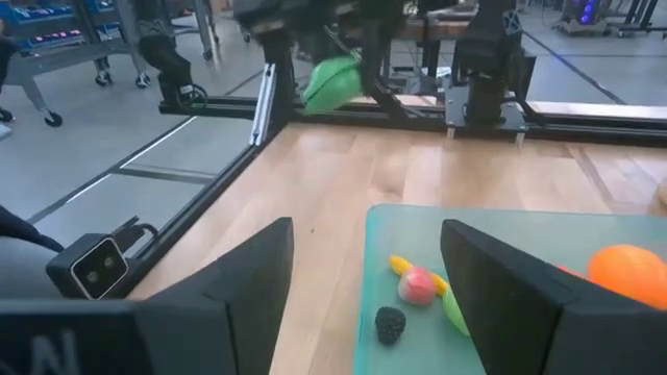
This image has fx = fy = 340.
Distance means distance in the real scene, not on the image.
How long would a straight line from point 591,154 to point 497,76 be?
18.1 cm
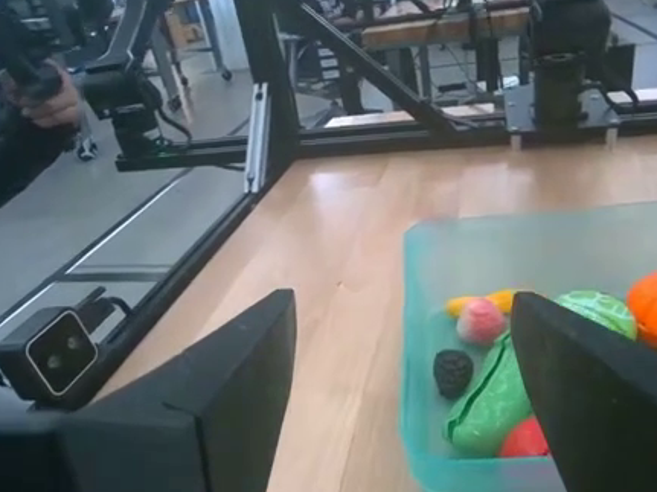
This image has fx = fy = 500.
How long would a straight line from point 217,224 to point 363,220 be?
15.9 cm
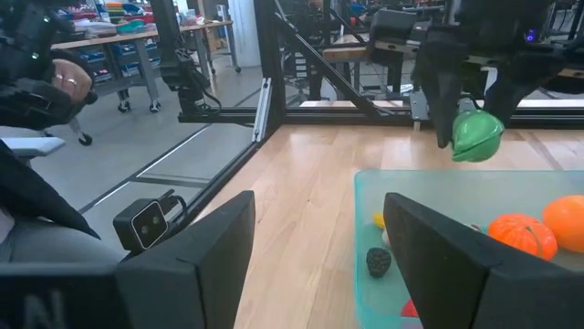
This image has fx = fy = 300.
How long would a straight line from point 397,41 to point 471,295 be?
23.0 cm
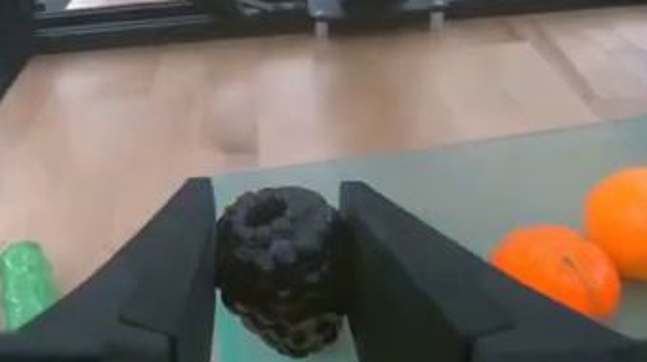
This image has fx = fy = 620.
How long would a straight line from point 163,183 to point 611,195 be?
25.9 cm
